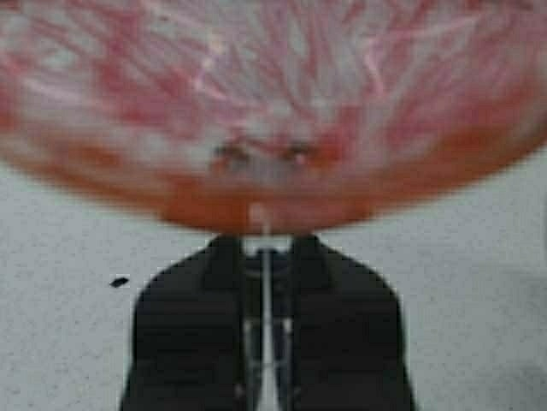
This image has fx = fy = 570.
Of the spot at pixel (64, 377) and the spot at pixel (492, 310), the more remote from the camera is the spot at pixel (492, 310).
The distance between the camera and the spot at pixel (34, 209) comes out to 36.5 centimeters.
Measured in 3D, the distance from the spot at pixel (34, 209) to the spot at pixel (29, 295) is 9.4 centimeters.
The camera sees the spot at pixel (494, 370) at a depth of 25.4 centimeters.
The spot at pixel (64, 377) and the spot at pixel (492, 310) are 20.8 centimeters apart.
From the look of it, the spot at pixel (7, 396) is 23.2 centimeters from the camera.
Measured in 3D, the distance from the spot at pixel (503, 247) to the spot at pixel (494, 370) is 10.9 centimeters.
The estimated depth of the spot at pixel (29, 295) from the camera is 28.8 centimeters.
